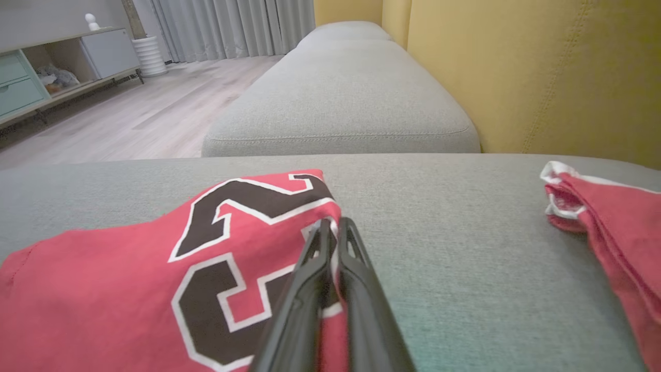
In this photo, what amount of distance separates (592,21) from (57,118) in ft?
9.542

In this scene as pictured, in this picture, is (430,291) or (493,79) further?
(493,79)

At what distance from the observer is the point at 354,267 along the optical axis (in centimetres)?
7.8

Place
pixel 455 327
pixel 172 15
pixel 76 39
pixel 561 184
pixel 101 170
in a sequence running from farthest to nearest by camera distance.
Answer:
pixel 172 15 > pixel 76 39 > pixel 101 170 > pixel 561 184 > pixel 455 327

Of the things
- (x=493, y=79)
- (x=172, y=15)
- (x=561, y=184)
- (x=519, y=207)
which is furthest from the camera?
(x=172, y=15)

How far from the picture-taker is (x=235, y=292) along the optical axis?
3.95 inches

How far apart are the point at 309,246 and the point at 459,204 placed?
17.8 centimetres

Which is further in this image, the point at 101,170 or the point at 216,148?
the point at 216,148

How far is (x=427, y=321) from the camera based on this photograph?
14.2cm

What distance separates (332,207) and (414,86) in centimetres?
58.1

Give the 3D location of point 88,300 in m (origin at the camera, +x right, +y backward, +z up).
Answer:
(-0.108, -0.109, -0.042)

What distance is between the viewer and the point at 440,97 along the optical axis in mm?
537

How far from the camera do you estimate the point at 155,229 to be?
14.2 cm

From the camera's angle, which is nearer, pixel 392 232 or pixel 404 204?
pixel 392 232

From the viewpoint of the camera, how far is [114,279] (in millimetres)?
111

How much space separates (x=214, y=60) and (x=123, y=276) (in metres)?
3.902

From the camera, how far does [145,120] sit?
1.605 metres

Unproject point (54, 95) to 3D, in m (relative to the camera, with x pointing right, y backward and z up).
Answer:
(-1.966, -1.702, 0.789)

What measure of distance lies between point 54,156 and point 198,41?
8.645ft

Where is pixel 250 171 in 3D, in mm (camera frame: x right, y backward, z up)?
(-92, -293, 41)

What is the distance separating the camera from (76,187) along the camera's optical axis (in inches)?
11.46

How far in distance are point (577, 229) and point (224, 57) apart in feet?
13.098

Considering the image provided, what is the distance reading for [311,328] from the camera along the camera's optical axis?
0.063 meters
